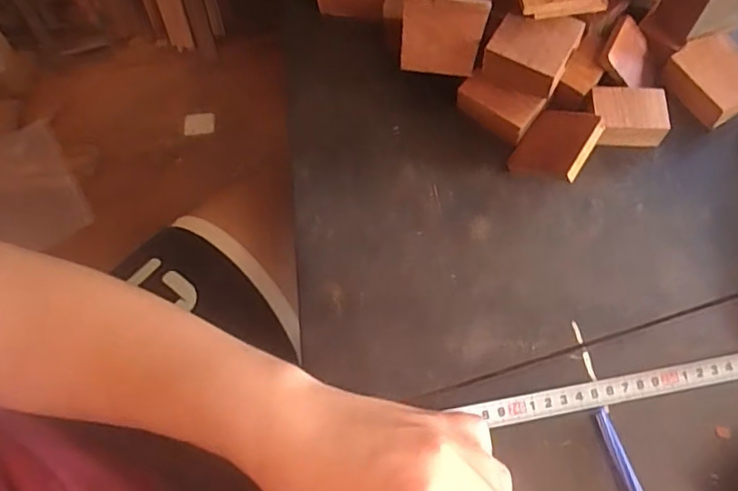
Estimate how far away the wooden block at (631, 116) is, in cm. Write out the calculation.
Edge pixels: (593, 112), (669, 112)
True span ≈ 5.7 cm
Span in pixels = 669 - 593 = 76 px
Focal length ≈ 590 px
Depth = focal length × true span / span in pixels = 590 × 5.7 / 76 = 44.2 cm
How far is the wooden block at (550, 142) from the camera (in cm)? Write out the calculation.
Edge pixels: (507, 167), (603, 121)
True span ≈ 7.7 cm
Span in pixels = √((603 - 507)² + (167 - 121)²) = 106 px
Depth = focal length × true span / span in pixels = 590 × 7.7 / 106 = 42.9 cm
